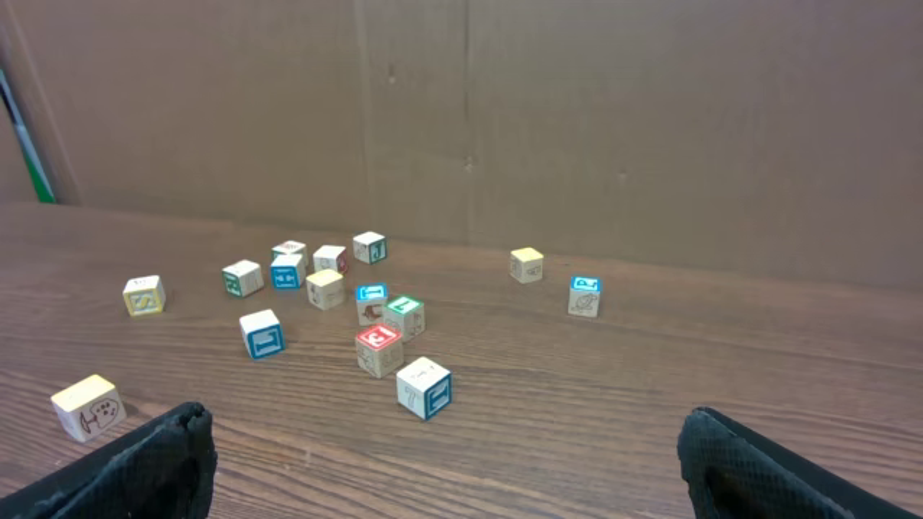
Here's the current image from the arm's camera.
Hand placement for shoving the red-faced cube at (380, 343) toward the gripper: left or right side of it, from the camera's view?
Left
Which side of the red-faced cube at (380, 343) is its near side to the gripper, left or right, as the camera sees it?
Right
